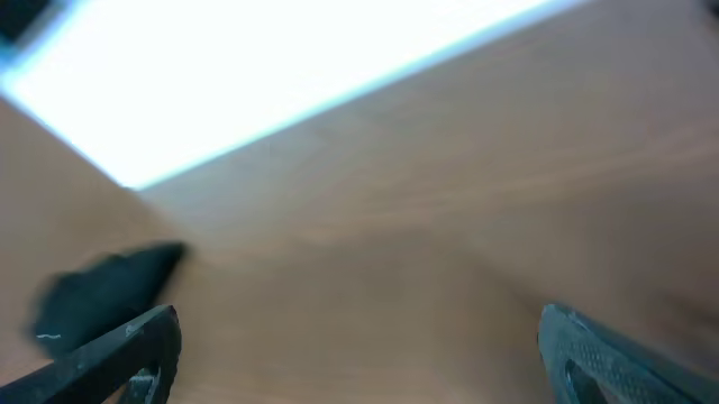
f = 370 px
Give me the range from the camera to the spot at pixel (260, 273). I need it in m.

0.440 m

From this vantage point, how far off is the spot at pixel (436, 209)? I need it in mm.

360 mm

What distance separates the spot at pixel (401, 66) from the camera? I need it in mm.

608 mm

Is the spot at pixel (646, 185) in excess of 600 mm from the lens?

No

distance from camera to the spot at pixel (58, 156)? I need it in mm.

890 mm

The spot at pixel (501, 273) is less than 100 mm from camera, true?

No

